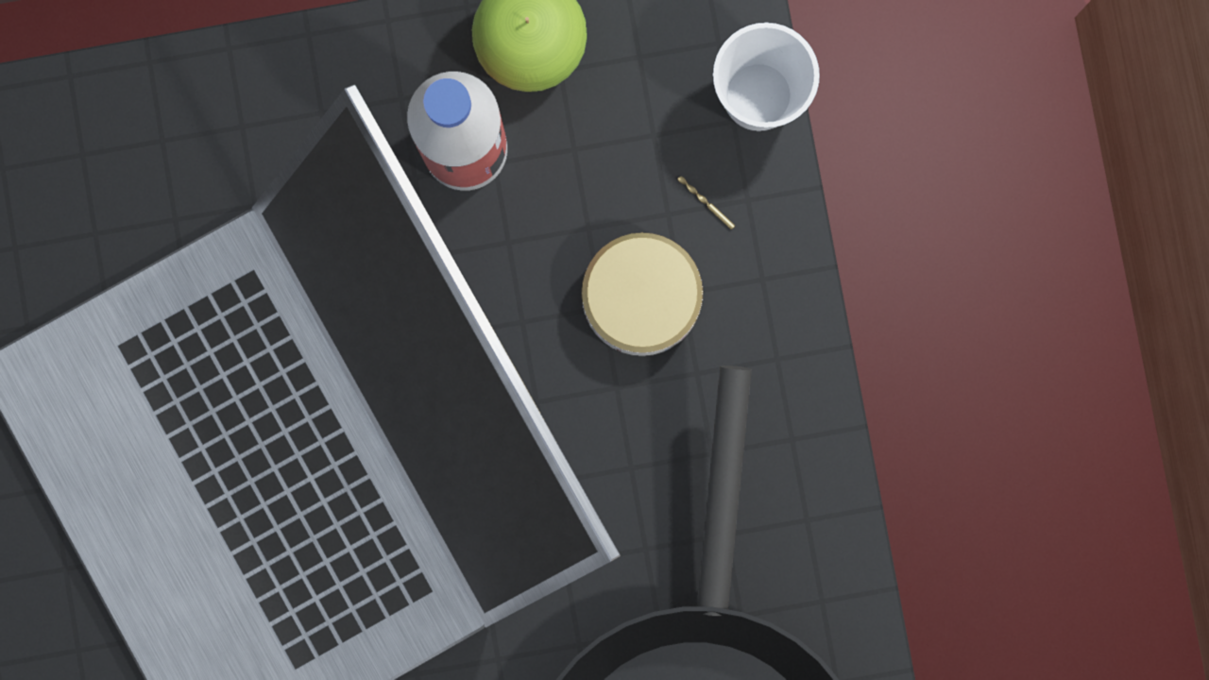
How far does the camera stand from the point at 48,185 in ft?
5.201

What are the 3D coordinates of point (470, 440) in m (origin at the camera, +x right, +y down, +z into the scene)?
(-0.088, 0.067, 1.450)

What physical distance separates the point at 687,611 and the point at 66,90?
58.5 centimetres

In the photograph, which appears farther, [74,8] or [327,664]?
[74,8]

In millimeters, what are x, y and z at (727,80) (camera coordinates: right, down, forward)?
(88, -186, 1572)

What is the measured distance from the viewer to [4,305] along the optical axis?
157.8 cm

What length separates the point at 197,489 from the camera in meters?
1.554

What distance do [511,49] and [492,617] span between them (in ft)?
1.298

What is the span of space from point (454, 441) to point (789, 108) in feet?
1.141

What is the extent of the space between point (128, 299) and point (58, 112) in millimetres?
149

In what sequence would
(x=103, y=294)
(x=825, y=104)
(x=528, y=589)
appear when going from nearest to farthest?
(x=528, y=589)
(x=103, y=294)
(x=825, y=104)

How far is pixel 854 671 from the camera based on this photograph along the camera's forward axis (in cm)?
155.6

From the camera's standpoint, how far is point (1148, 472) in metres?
2.168

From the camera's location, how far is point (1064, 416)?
217.3 centimetres

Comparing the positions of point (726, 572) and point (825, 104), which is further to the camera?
point (825, 104)

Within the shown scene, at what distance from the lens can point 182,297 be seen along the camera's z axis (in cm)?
156.6

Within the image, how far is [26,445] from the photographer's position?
1.558 meters
